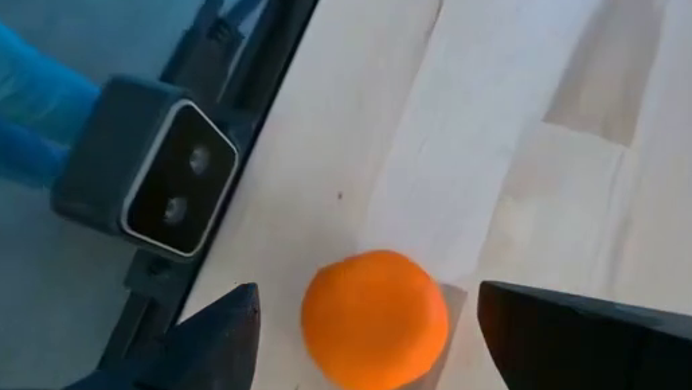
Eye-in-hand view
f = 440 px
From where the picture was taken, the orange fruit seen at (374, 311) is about 123 millimetres away.
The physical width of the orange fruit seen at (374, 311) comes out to 42 millimetres.
